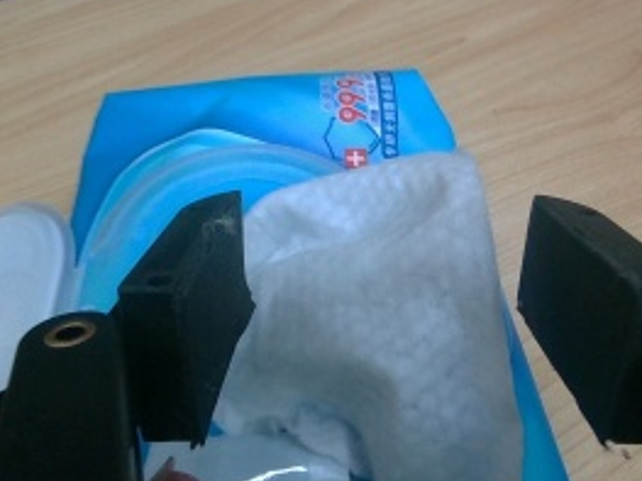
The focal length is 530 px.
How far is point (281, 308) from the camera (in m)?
0.092
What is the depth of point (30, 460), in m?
0.049
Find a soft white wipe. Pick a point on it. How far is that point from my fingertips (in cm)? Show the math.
Where the fingertips would meet: at (382, 253), depth ≈ 11.4 cm
Soft white wipe: at (369, 367), depth ≈ 8.3 cm
Forward = object depth − fingertip depth = 8.3 − 11.4 = -3.1 cm
Right of the fingertips ≈ -0.4 cm
Down from the fingertips ≈ 1.6 cm
Total distance = √(forward² + right² + down²) = √((-3.1)² + (-0.4)² + 1.6²) = 3.5 cm
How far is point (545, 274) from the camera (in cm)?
9.4
